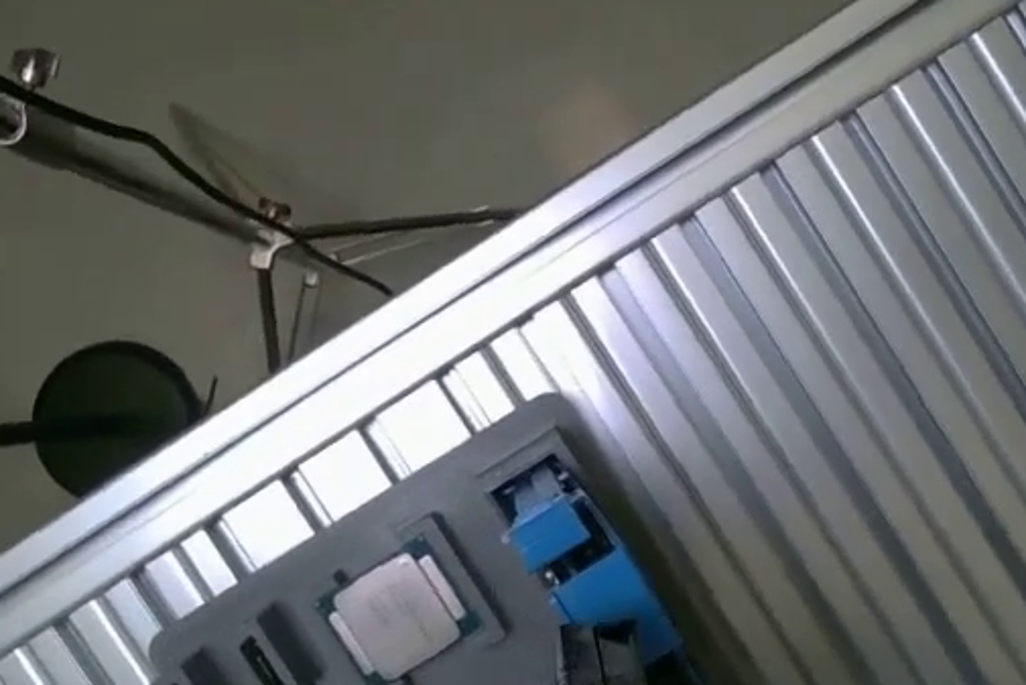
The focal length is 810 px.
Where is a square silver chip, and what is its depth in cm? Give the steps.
Location: (397, 616)
Edges: (349, 648), (448, 582)
Apparent size = sqrt((448 - 349)^2 + (648 - 582)^2) = 119 px
True size ≈ 4.8 cm
Depth = focal length * true size / apparent size = 810 * 4.8 / 119 = 32.7 cm
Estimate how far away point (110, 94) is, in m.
1.15
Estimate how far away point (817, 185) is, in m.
0.34
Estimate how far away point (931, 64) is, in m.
0.34
